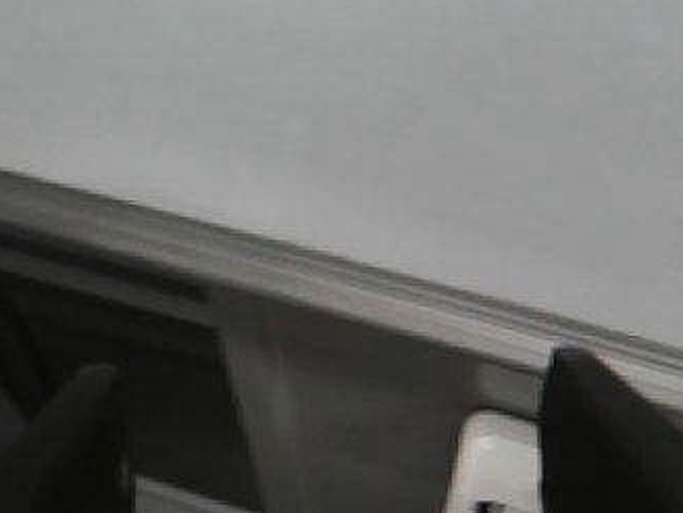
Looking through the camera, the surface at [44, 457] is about 9.3 cm away.
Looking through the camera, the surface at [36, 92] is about 32.4 cm away.
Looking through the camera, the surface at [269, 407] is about 49.0 cm away.
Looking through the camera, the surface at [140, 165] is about 32.3 cm away.
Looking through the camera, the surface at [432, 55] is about 28.1 cm away.
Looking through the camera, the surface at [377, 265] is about 31.2 cm away.
